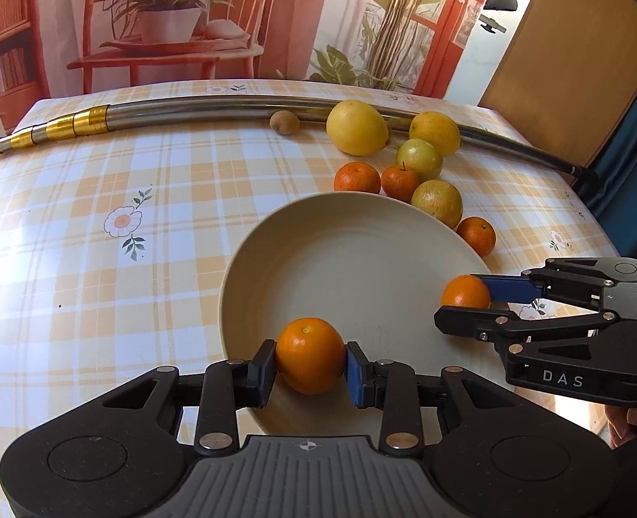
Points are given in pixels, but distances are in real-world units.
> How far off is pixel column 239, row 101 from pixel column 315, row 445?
32.1 centimeters
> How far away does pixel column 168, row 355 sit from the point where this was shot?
Roughly 16.0 centimeters.
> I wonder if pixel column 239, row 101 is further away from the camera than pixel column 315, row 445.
yes
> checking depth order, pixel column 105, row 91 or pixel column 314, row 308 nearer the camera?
Pixel column 314, row 308 is nearer.
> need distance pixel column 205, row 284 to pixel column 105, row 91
It comes to 36.8 centimeters.
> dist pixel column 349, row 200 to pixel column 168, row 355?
Roughly 16.2 centimeters in a straight line.
